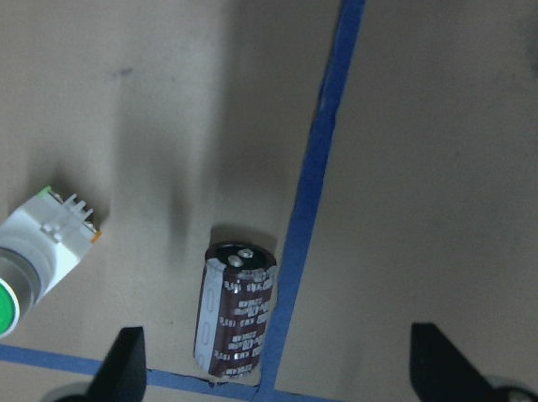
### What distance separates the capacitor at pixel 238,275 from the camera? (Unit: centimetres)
17.1 centimetres

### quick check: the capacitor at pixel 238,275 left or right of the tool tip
left

